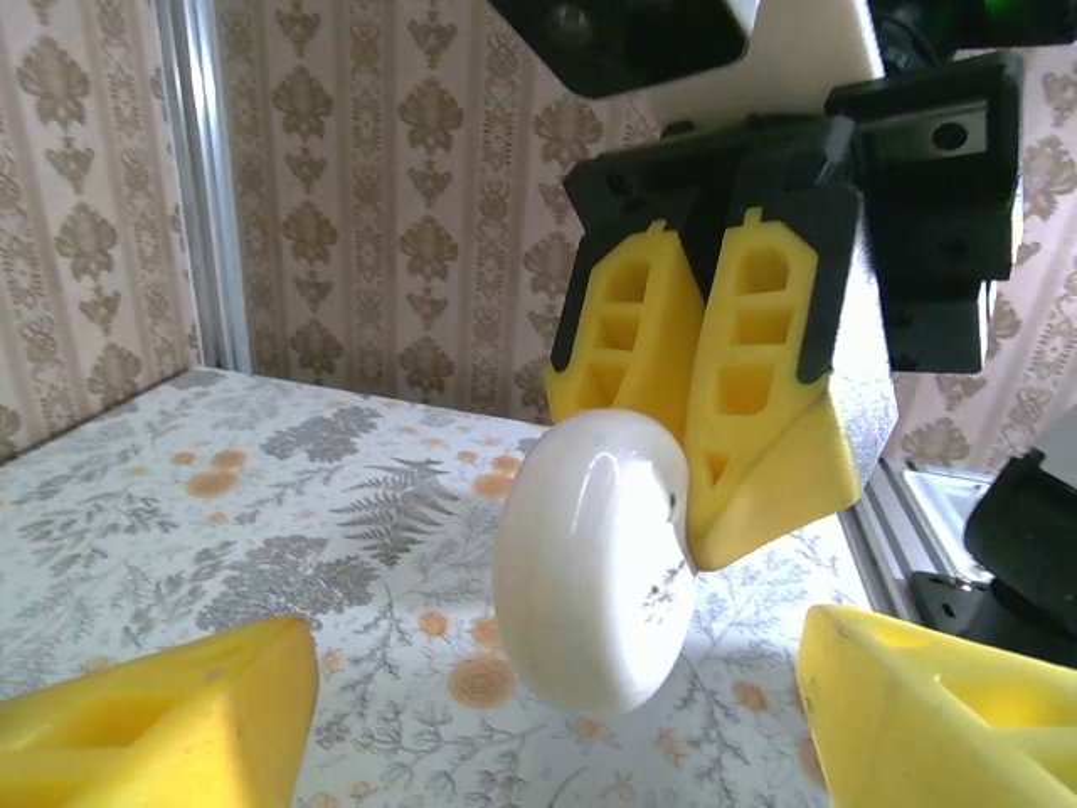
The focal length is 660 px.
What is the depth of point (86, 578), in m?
0.43
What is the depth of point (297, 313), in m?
0.78
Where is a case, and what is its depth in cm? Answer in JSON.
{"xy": [589, 571], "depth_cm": 8.9}
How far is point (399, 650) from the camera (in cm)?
40.5
